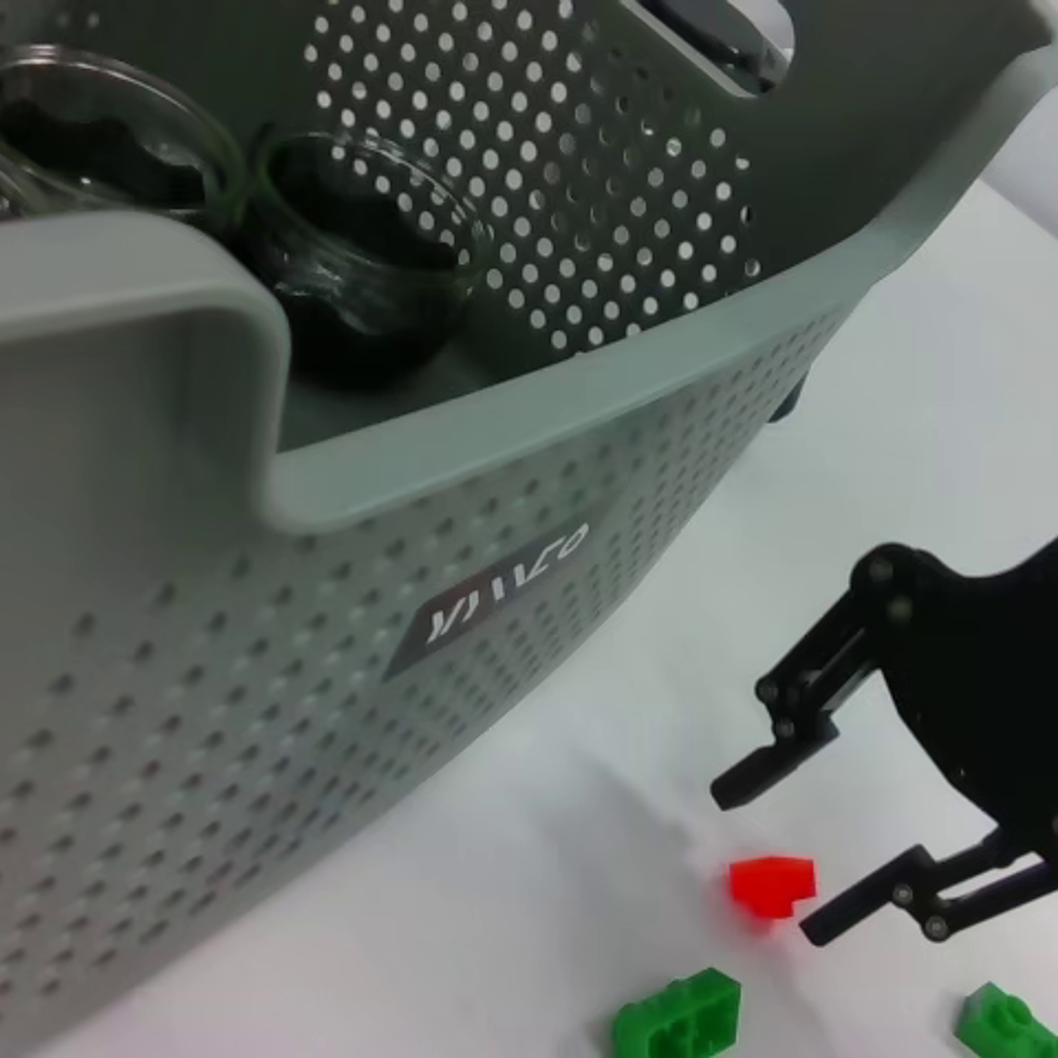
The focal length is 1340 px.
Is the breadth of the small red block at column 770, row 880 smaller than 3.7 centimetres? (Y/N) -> Y
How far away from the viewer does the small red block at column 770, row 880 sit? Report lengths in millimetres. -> 340 millimetres.
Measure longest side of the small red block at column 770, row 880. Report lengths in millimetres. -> 21 millimetres end to end.
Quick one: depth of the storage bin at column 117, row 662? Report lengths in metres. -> That's 0.147 metres.
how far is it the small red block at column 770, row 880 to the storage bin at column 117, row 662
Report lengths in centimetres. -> Roughly 23.1 centimetres.
